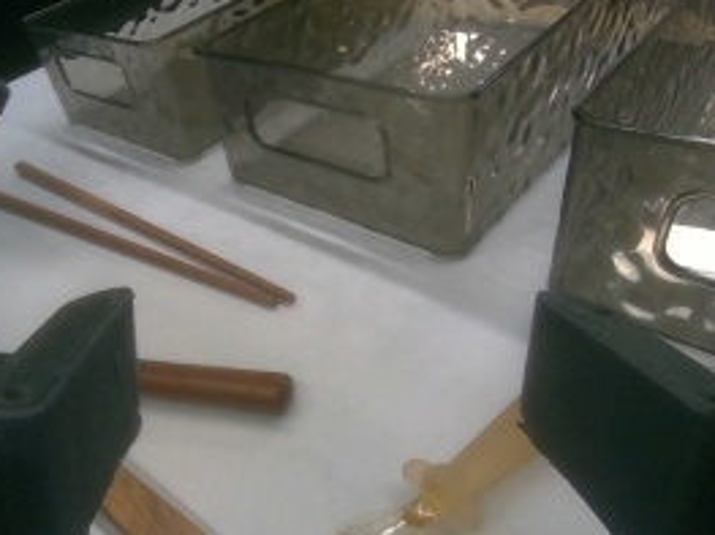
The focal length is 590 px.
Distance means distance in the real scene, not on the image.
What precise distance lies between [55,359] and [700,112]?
356 mm

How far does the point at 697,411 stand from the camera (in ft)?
0.228

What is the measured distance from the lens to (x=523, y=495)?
0.604 feet

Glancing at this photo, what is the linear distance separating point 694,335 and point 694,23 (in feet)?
0.496

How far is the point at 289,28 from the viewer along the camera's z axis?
34.1 cm

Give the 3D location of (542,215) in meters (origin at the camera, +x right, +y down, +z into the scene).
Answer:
(0.083, -0.024, 0.286)

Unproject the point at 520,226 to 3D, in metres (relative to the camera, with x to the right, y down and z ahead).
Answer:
(0.073, -0.018, 0.281)

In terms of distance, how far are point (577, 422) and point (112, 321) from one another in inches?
2.69

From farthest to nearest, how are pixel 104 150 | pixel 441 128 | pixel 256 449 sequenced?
pixel 104 150 → pixel 441 128 → pixel 256 449

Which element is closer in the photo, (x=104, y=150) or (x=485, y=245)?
(x=485, y=245)

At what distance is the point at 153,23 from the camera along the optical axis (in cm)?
46.6

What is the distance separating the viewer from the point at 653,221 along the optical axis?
0.197 m

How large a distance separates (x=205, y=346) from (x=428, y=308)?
9.3 cm

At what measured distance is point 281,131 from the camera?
28.7 centimetres

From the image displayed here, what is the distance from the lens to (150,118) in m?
0.352

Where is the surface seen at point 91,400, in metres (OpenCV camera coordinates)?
(-0.035, 0.018, 0.074)

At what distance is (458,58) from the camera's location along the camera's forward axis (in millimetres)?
425

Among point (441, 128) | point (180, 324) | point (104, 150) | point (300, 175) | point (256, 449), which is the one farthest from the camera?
point (104, 150)

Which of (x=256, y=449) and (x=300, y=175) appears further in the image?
(x=300, y=175)

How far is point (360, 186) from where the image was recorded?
27.3 cm

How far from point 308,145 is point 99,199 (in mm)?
139

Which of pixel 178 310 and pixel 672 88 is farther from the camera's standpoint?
pixel 672 88

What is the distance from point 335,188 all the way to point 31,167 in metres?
0.229
